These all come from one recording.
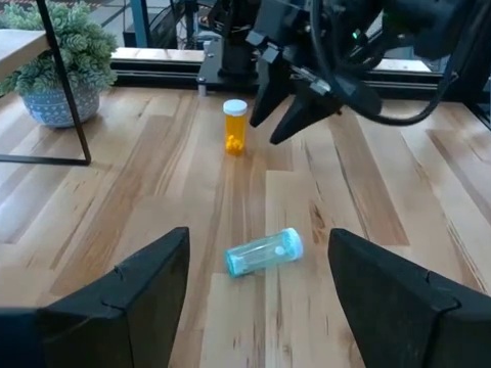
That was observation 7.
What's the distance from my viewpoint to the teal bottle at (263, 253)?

About 27.5cm.

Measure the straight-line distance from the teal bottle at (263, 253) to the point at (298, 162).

About 15.5cm.

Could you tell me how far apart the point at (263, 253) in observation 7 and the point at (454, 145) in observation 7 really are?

About 32.6cm.

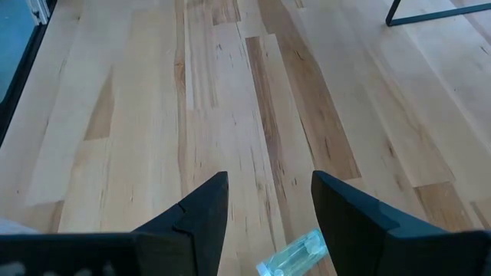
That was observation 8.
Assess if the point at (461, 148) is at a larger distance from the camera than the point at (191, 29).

No.

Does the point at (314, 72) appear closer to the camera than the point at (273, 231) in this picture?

No.

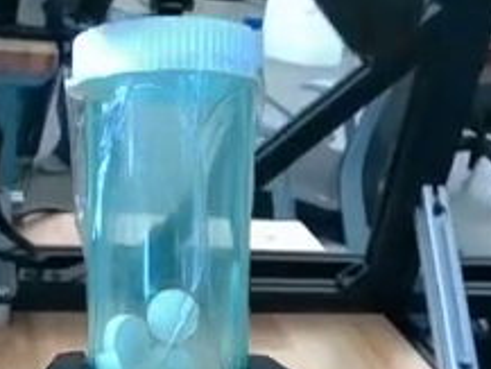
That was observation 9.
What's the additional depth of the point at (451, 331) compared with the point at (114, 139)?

About 45.3cm.

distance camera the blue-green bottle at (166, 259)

About 9.6cm.

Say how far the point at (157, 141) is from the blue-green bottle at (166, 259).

About 1.5cm.

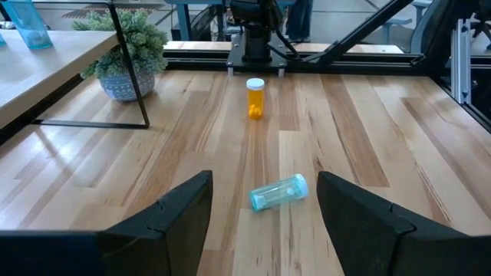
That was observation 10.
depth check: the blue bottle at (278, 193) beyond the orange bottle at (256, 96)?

No.

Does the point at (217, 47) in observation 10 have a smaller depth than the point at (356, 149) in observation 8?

No.

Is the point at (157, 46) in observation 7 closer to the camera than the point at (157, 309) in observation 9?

No.

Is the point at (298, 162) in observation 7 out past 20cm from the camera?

Yes.

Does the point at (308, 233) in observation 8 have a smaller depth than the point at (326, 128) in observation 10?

Yes.

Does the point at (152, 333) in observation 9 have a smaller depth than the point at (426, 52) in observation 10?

Yes.

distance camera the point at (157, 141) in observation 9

About 9.7cm.

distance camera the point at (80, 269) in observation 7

About 27.2cm.

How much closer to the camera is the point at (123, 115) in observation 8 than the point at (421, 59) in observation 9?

23.9cm.

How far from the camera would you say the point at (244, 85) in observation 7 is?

About 51.6cm.

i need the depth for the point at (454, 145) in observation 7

About 44.0cm.

